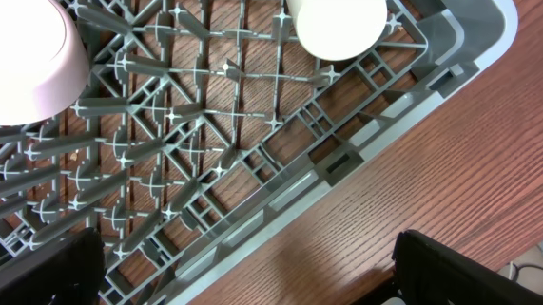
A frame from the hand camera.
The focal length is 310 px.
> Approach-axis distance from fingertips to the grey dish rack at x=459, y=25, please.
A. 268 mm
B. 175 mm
B.
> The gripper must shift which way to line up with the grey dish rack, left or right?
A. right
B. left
A.
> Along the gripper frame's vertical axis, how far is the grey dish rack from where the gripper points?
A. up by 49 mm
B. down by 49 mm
A.
